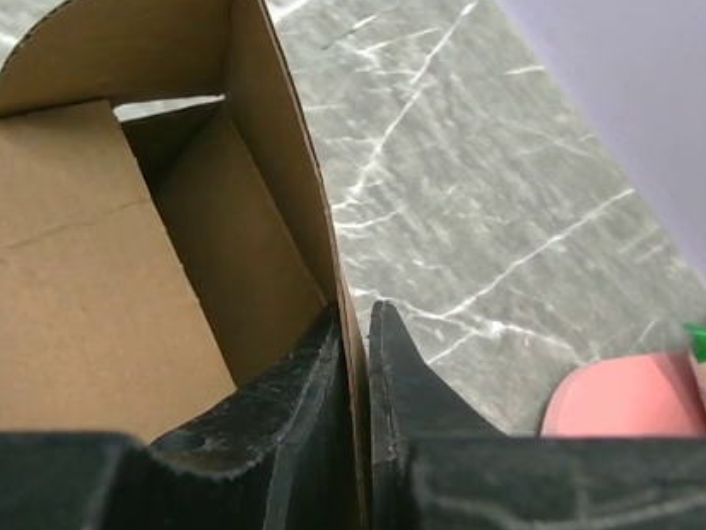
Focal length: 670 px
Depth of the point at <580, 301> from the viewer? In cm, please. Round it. 54
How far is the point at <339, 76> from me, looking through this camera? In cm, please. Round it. 47
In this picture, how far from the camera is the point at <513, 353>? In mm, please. 481
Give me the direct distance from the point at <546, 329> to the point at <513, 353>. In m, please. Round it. 0.04
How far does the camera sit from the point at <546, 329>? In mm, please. 509
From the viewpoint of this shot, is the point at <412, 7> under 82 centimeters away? Yes.
